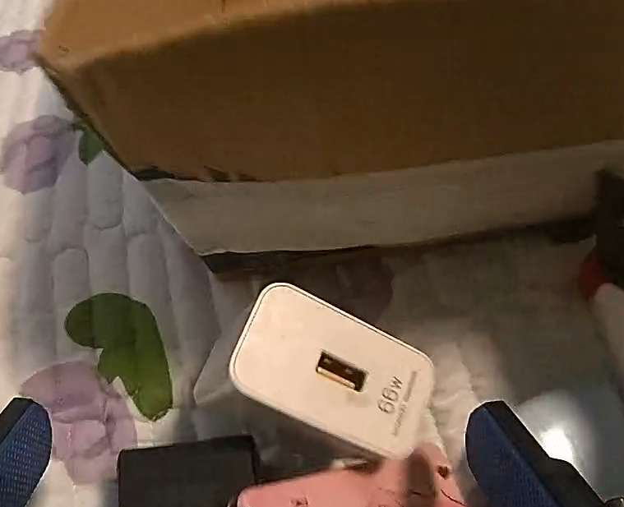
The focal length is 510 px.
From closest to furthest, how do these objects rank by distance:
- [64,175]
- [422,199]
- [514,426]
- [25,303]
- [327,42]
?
[327,42] < [514,426] < [422,199] < [25,303] < [64,175]

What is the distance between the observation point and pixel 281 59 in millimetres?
77

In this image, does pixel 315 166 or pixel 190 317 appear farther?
pixel 190 317

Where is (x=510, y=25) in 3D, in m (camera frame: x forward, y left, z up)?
(0.073, -0.034, 0.037)

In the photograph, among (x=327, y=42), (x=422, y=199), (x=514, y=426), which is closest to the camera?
(x=327, y=42)

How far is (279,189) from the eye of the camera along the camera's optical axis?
0.11 metres

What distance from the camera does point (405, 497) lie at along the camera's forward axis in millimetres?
114

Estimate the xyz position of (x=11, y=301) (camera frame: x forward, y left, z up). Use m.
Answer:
(0.158, 0.107, -0.017)

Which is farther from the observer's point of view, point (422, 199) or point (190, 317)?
point (190, 317)

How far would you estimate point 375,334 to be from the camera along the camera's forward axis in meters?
0.12

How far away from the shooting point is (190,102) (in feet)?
0.27

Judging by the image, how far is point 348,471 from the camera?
113 millimetres

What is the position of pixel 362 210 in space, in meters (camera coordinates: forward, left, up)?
(0.126, -0.013, 0.011)

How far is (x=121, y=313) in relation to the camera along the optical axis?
0.537 ft

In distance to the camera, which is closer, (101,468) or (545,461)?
(545,461)

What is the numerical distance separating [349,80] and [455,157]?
0.117 feet

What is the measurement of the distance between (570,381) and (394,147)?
9.8 cm

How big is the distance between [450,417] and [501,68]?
10.0 cm

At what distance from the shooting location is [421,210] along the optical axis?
12.9cm

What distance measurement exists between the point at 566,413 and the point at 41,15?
0.33 metres

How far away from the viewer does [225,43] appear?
7.3cm

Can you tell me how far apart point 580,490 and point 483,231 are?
9.2 cm

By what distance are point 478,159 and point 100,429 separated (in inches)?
5.28
